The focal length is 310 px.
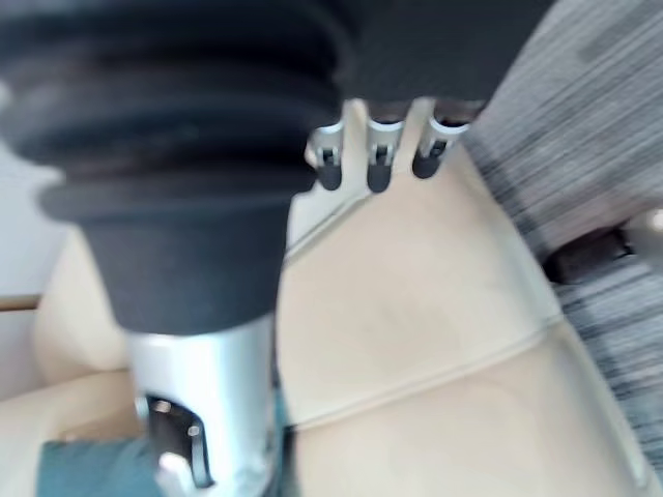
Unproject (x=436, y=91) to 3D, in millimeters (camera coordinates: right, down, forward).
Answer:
(28, -41, 77)

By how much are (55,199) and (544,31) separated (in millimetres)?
698

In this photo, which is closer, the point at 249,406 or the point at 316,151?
the point at 249,406

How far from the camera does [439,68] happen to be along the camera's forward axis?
2.78 inches

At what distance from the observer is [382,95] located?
0.076m

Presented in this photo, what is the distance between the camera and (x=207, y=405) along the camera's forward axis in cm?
6.0

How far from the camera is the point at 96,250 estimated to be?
55 millimetres

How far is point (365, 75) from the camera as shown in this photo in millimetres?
67

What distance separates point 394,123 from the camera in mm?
119

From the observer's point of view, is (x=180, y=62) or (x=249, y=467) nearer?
(x=180, y=62)

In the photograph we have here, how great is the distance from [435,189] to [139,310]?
0.786 feet

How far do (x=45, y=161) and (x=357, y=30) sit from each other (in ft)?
0.184

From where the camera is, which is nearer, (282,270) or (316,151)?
(282,270)

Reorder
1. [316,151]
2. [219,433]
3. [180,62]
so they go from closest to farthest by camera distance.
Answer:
[180,62], [219,433], [316,151]

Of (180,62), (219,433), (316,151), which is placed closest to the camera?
(180,62)

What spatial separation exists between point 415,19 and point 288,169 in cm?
3.6

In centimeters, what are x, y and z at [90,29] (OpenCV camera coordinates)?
(-3.0, -3.0, 4.0)

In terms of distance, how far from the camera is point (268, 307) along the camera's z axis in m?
0.064

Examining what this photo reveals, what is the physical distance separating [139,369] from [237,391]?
2.1cm

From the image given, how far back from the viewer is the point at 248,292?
58mm

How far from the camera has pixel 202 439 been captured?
0.204ft

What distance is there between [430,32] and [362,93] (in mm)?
18

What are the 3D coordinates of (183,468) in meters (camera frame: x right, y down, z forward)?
(-0.028, 0.042, 0.063)
